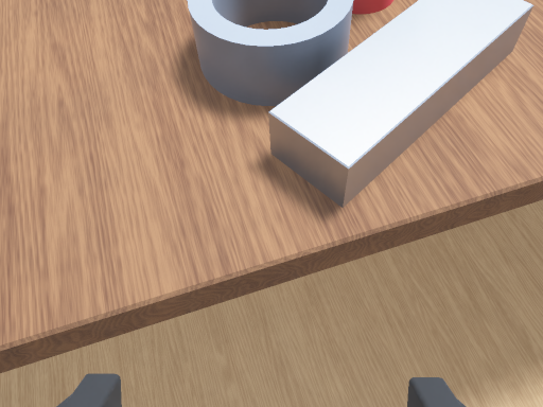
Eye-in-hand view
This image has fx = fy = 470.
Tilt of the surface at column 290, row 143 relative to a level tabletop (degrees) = 90
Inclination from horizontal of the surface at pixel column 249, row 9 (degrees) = 90
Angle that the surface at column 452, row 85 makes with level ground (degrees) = 89
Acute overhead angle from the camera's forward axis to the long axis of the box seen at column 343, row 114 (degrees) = 49
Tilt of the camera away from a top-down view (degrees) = 34
